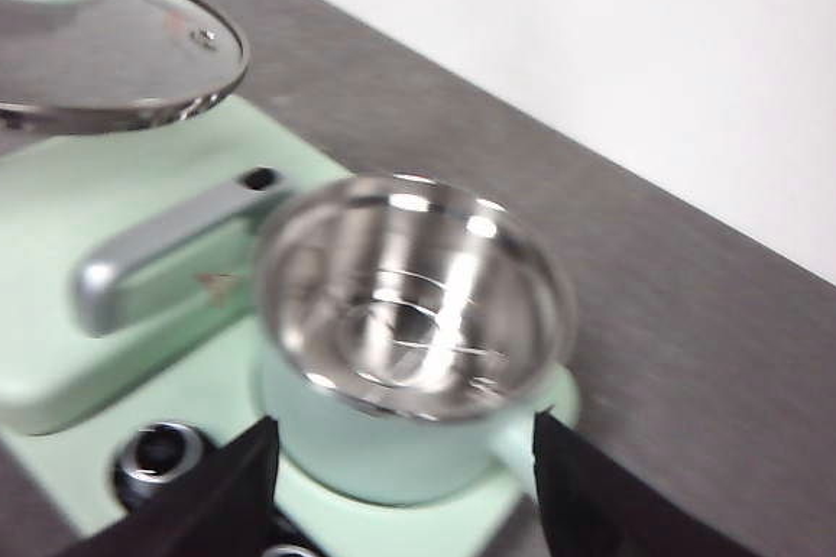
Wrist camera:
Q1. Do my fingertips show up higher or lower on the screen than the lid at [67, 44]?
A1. lower

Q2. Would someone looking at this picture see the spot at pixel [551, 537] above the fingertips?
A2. no

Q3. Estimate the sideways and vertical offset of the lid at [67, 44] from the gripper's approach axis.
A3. left 17.0 cm, then up 6.3 cm

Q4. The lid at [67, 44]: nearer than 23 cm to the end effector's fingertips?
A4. no

